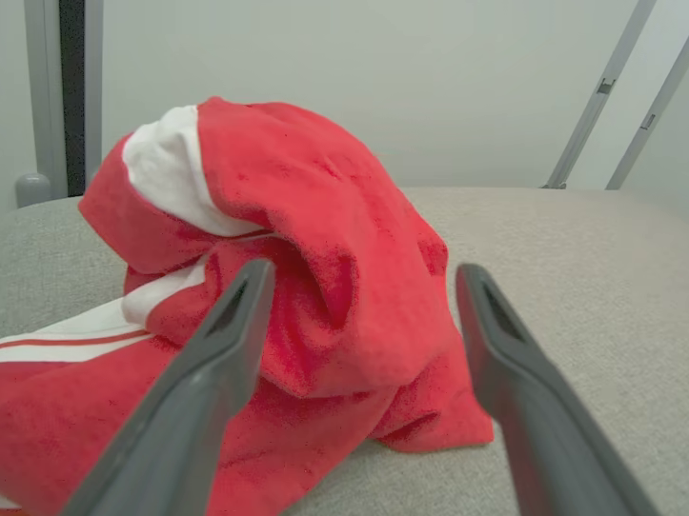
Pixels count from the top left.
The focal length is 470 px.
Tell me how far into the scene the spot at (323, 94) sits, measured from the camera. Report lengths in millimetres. Around 724 millimetres.
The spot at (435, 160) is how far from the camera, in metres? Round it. 0.94 metres or so.
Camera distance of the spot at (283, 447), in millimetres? It's 169 millimetres away.
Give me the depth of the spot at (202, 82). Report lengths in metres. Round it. I'd estimate 0.63 metres.
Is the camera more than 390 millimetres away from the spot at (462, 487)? No.
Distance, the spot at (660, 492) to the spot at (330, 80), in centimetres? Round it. I'd say 66 centimetres.
